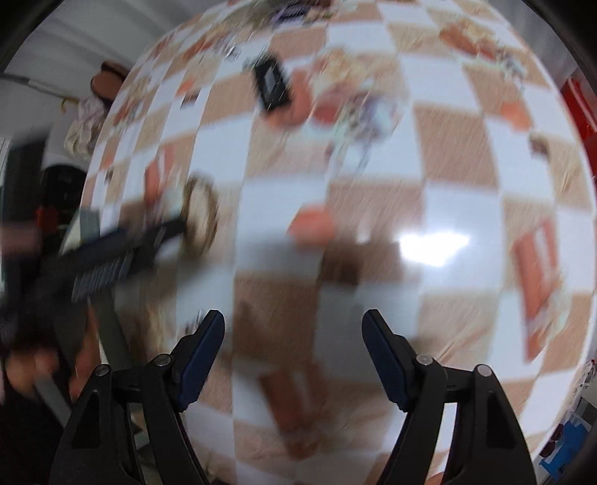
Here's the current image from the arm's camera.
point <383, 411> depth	124 millimetres
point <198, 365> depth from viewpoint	77 millimetres
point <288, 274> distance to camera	151 millimetres
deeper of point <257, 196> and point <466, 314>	Point <257, 196>
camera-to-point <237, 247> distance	165 millimetres
